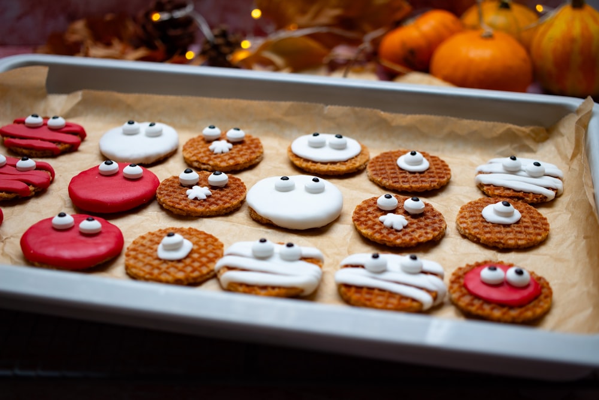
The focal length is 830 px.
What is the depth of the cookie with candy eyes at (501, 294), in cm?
40.6
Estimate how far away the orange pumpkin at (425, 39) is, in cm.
63.4
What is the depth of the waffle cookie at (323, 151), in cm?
51.8
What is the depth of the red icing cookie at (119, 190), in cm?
48.1
